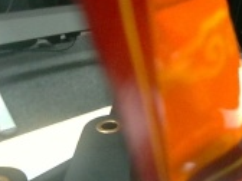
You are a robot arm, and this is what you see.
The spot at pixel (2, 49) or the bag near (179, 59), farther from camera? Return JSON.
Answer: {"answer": "spot at pixel (2, 49)"}
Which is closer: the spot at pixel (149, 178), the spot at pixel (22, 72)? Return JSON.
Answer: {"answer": "spot at pixel (149, 178)"}
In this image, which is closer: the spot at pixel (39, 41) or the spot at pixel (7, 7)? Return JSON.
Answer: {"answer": "spot at pixel (7, 7)"}
